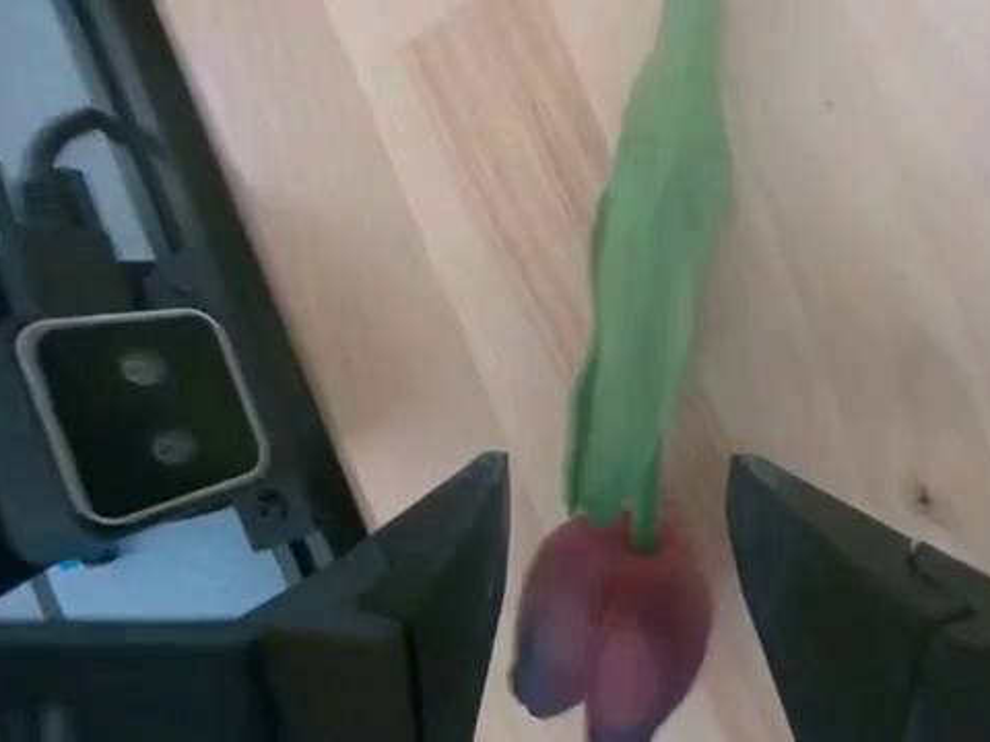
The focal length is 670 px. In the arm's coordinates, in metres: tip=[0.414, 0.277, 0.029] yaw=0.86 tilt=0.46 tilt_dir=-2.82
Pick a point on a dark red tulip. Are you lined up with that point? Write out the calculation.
Dark red tulip: pixel (617, 600)
Spot straight below the gripper: (638, 463)
Offset right in the picture ≈ 0.001 m
Offset up in the picture ≈ -0.021 m
Picture right, in the arm's axes = (cos(yaw), sin(yaw)) = (cos(0.86), sin(0.86)) = (0.652, 0.758)
Picture up, in the arm's axes = (-sin(yaw), cos(yaw)) = (-0.758, 0.652)
Move = offset right × picture right + offset up × picture up = 0.001 × (0.652, 0.758) + (-0.021) × (-0.758, 0.652) = (0.017, -0.013) m
Target = tip + move = (0.414, 0.277) + (0.017, -0.013) = (0.431, 0.264) m
Length of the move = √(0.017² + (-0.013)²) = 0.021 m
Lined up (within 0.02 m)? 0.021 ≥ 0.02, so no
